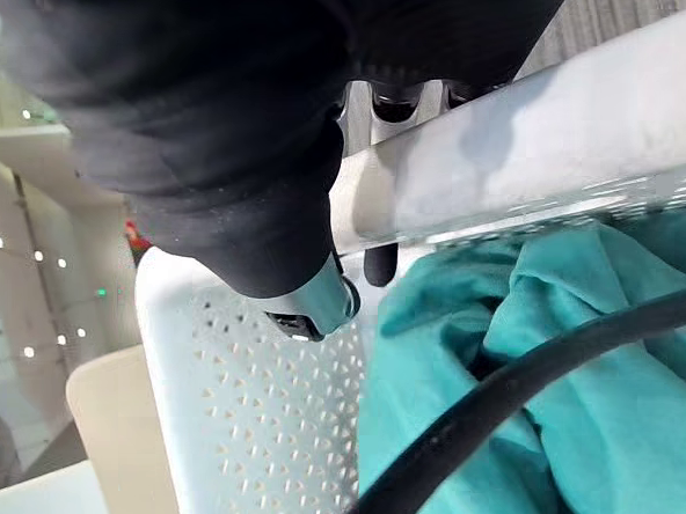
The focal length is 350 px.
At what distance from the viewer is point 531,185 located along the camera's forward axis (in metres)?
0.07

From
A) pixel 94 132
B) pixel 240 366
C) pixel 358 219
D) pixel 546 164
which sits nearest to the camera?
pixel 94 132

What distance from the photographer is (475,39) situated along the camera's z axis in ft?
0.23

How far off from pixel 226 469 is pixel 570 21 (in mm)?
727

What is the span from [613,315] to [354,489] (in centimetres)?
21.9

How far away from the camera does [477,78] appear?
0.271 feet

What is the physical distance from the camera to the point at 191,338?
168mm

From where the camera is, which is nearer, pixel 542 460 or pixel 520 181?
pixel 520 181

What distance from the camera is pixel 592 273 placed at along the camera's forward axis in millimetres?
106

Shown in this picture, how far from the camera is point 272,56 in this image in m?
0.04

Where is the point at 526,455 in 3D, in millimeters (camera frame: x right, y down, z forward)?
(57, 62, 108)

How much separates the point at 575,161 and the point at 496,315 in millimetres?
60

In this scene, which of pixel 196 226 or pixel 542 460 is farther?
pixel 542 460

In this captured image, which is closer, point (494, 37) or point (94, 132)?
point (94, 132)

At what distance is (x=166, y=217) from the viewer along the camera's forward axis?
0.194ft

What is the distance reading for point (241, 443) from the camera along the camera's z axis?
0.19m

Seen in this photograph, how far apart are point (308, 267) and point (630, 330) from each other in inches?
2.59

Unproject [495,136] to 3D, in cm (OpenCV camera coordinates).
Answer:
(3.2, -2.5, 7.5)

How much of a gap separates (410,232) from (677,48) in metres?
0.06

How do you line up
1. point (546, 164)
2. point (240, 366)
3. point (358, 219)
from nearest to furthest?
point (546, 164), point (358, 219), point (240, 366)

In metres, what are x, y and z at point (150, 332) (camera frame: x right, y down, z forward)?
(-0.086, 0.034, 0.153)

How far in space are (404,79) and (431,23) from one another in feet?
0.05

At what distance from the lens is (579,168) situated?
0.07 metres
